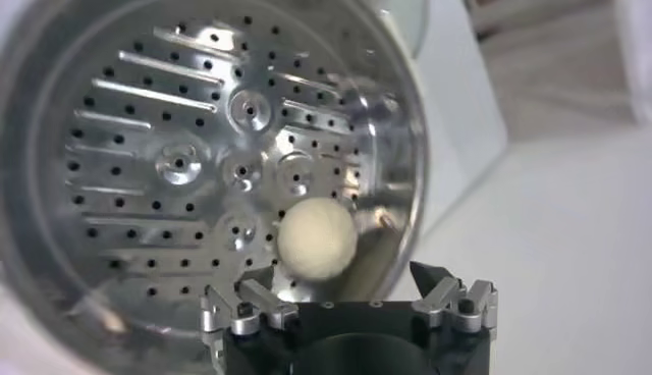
Need the farther of pixel <622, 261> and pixel <455, 103> from the camera.
=> Pixel <455, 103>.
Quick one: depth of pixel <530, 286>? Use m. Round it.
=> ~0.44 meters.
Estimate depth: pixel <246, 143>. Use m. Round it.
=> ~0.28 meters.
Measure pixel <77, 44> to pixel <455, 103>, straight line. Use m. Round it.
=> ~0.57 meters.
depth of pixel <581, 114>
Use m. Round it.
=> ~0.68 meters.
which is nearer, pixel <320, 266> or pixel <77, 44>
=> Pixel <77, 44>.
Find the real distance, not the image one, between pixel <581, 114> and pixel <320, 266>. Use m. Round it.
=> ~0.69 meters.
